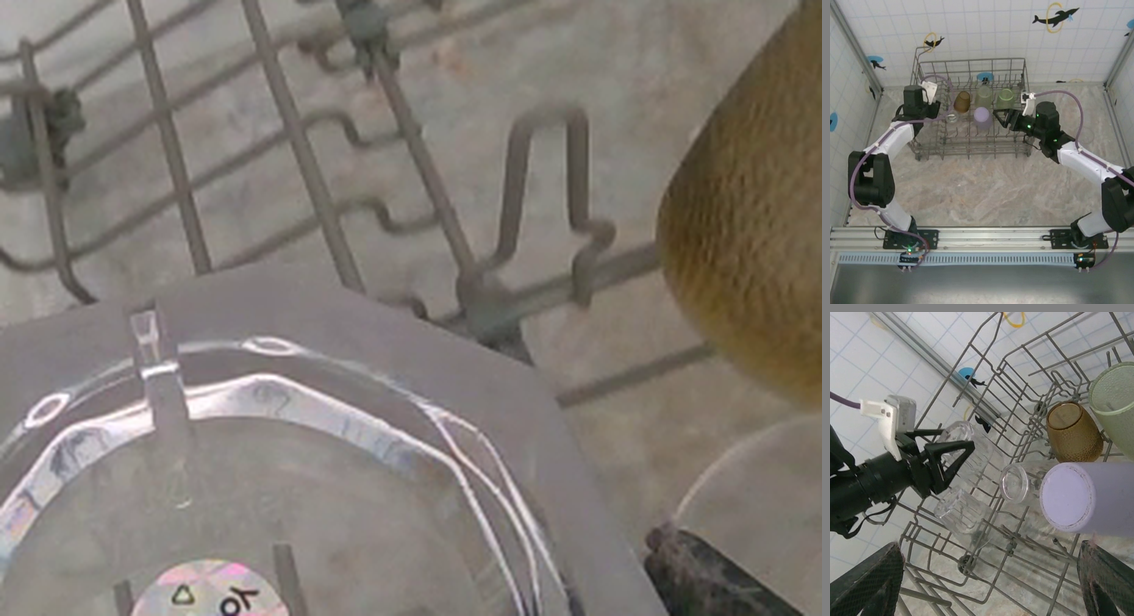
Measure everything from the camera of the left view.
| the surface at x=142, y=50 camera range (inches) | 14.3 |
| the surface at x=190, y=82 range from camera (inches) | 14.3 |
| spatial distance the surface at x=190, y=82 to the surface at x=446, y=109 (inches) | 3.5 |
